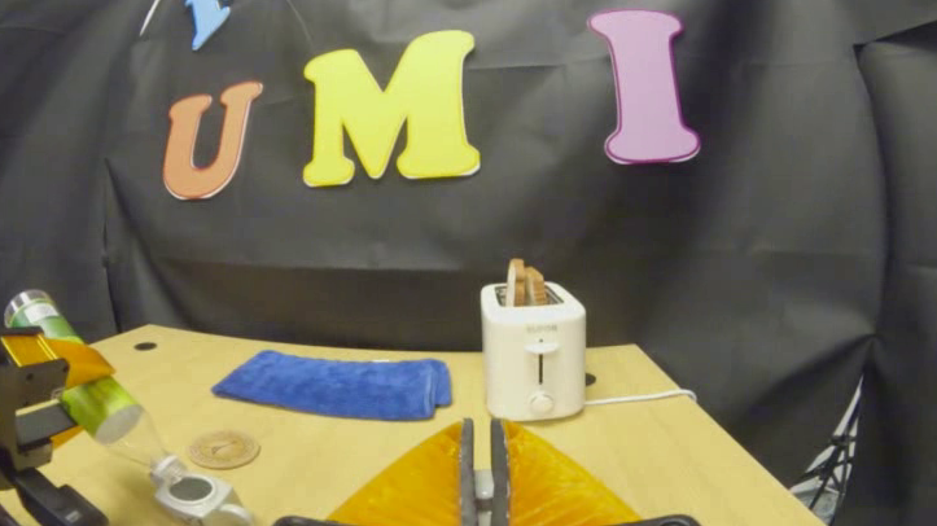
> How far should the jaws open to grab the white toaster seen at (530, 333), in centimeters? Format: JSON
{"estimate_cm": 11.2}
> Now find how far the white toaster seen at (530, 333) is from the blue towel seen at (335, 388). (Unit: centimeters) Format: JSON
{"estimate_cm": 31.9}
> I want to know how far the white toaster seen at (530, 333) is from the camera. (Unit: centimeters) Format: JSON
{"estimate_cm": 44.4}
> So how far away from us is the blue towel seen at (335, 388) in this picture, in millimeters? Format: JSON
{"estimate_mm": 579}
